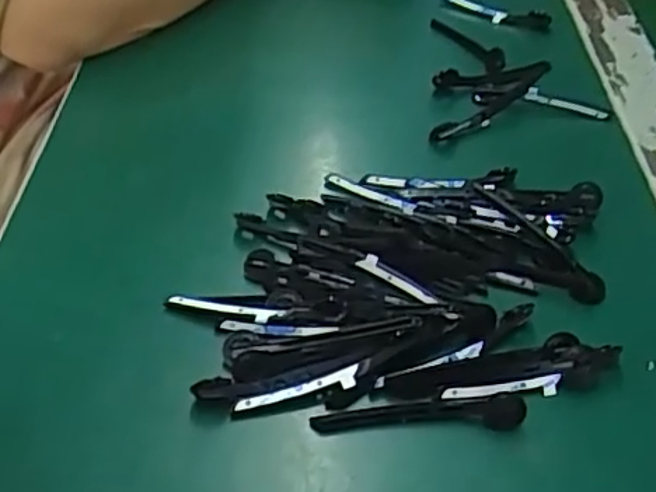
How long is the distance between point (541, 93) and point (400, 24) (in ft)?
0.388

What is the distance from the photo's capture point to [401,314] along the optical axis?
30.0 cm

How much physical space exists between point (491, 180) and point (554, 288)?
0.066 m

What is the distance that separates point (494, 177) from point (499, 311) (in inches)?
3.19

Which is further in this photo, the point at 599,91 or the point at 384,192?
the point at 599,91

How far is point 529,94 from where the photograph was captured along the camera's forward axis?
1.359ft

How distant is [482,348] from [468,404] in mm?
27

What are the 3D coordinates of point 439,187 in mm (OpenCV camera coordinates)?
(51, -27, 358)

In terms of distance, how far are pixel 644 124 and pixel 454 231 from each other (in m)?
0.148

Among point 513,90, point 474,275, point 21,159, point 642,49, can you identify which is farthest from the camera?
point 21,159

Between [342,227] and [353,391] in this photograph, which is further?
[342,227]

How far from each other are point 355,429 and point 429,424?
0.026 m

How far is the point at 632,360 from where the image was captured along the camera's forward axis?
293mm

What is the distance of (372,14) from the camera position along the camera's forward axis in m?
0.500

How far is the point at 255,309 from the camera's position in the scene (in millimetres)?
306

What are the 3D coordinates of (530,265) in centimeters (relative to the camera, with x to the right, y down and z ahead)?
(8.4, 0.8, 32.3)

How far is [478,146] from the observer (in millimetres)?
396

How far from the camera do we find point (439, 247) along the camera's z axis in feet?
1.069

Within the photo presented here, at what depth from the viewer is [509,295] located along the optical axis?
316mm

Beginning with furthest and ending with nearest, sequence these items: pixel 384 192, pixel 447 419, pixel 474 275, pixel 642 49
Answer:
pixel 642 49, pixel 384 192, pixel 474 275, pixel 447 419

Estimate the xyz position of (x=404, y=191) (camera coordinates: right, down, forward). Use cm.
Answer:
(3.5, -2.5, 35.7)

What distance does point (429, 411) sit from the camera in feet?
0.912

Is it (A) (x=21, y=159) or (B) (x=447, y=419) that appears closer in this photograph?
(B) (x=447, y=419)
